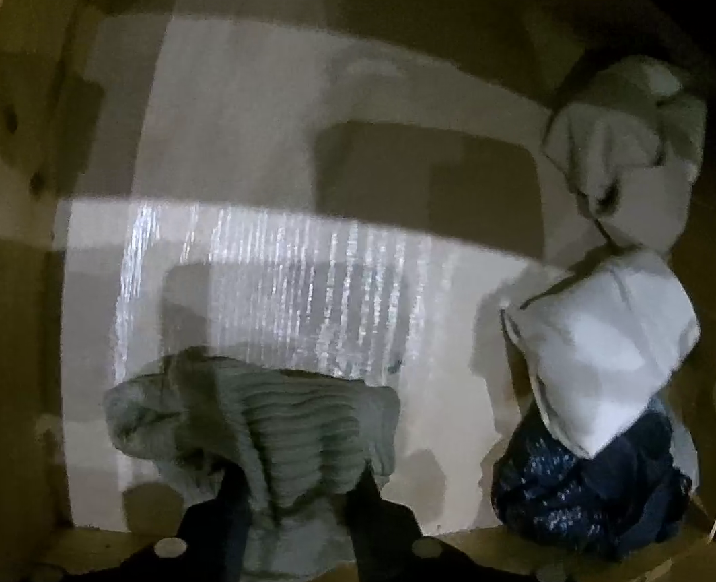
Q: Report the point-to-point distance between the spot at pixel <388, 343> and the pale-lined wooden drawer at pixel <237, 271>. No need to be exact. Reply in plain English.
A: roughly 6 cm
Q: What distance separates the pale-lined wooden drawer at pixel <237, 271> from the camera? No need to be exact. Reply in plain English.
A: About 13 cm.
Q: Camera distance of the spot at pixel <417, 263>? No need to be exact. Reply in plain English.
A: It's 15 cm away.
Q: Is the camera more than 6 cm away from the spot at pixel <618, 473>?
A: Yes
